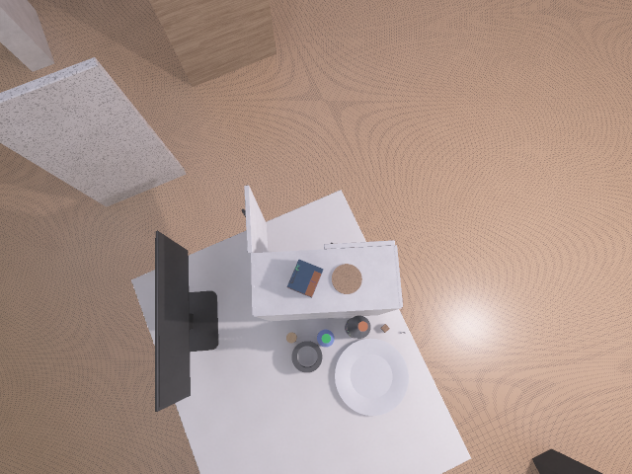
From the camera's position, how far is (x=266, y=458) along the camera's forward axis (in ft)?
5.029

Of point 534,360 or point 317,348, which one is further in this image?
point 534,360

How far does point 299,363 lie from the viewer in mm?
1586

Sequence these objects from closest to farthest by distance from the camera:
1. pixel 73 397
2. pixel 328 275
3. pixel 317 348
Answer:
pixel 328 275 < pixel 317 348 < pixel 73 397

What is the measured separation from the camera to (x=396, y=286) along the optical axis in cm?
120.7

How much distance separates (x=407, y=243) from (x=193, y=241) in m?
1.305

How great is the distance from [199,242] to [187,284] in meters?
1.126

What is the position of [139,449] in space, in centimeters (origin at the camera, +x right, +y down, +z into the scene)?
(-97.0, 117.1, 238.3)

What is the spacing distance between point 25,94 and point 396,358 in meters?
1.685

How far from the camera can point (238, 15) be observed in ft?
8.052

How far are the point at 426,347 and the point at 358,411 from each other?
1066 mm

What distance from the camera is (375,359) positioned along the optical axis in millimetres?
1602

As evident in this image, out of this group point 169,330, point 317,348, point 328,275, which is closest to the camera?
point 328,275

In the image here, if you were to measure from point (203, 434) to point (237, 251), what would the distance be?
67.2cm

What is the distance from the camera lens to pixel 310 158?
275.7 centimetres

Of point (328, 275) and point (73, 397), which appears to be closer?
point (328, 275)

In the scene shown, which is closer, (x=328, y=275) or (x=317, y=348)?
(x=328, y=275)

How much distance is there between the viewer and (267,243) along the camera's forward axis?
1683 millimetres

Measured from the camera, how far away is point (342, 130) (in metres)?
2.798

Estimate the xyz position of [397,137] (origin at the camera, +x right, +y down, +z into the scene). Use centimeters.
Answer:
(52.4, -63.8, 278.7)

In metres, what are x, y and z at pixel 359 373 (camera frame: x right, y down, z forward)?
(0.161, 0.502, 1.591)

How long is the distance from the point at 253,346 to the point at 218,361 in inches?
5.45

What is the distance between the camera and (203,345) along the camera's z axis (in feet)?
5.277
